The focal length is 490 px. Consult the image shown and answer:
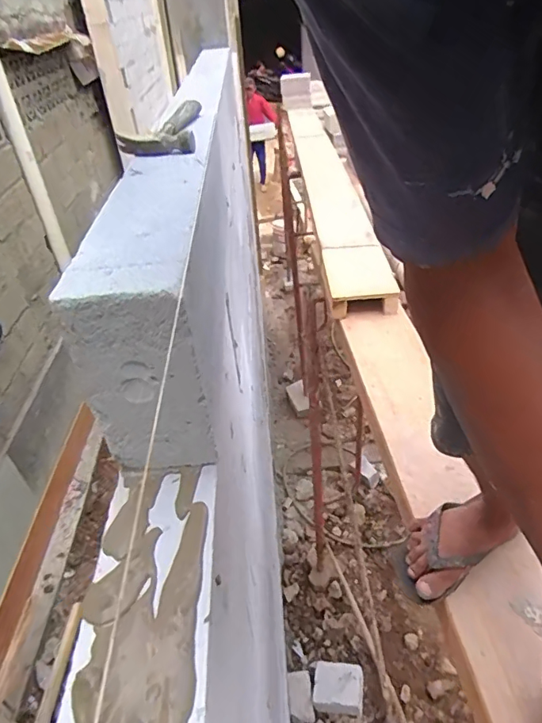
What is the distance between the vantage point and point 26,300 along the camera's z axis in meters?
2.653

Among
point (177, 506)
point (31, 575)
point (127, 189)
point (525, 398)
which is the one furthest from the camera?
point (31, 575)

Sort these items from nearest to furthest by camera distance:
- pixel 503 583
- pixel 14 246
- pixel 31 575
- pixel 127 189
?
pixel 127 189 → pixel 503 583 → pixel 31 575 → pixel 14 246

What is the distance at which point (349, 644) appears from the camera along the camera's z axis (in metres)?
2.090

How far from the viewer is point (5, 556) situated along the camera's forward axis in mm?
2186

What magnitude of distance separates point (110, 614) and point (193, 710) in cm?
9.4

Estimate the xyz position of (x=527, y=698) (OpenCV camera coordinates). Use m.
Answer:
(0.309, 0.406, 0.588)

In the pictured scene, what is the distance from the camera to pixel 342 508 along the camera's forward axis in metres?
2.621

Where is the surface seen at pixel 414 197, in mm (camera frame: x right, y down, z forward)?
(69, -78, 233)

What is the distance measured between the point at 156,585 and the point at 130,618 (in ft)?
0.099

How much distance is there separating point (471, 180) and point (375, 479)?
268.7 centimetres

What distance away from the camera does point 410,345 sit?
3.768 feet

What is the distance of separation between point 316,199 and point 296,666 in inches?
78.89

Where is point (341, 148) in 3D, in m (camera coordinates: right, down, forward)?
(0.321, -0.963, 2.210)

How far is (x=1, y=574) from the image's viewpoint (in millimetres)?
2138

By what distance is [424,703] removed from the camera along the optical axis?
186.4 centimetres

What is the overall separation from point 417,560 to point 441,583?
4.5 cm

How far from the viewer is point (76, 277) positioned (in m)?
0.382

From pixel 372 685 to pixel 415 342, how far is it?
5.126 feet

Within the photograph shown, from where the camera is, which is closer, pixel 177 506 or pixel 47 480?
pixel 177 506

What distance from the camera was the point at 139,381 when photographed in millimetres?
409

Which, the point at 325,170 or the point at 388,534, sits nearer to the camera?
the point at 325,170

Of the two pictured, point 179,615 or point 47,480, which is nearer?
point 179,615
